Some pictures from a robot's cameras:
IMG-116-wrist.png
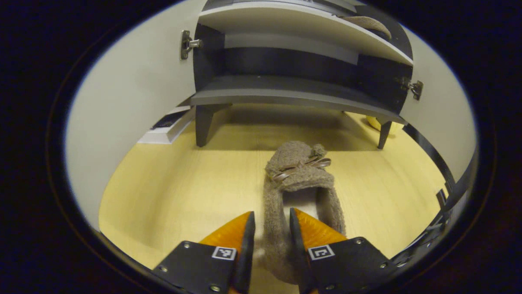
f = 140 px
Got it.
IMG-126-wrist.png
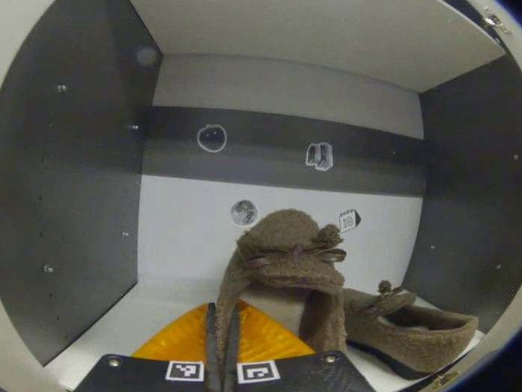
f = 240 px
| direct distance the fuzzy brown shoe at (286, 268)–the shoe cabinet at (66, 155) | 19 cm |
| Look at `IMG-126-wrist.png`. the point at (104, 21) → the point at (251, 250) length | 27 cm |
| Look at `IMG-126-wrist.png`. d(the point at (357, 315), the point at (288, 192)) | 23 cm |
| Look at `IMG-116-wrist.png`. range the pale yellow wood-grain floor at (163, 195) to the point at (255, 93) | 25 cm |
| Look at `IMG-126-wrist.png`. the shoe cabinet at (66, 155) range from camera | 14 cm |
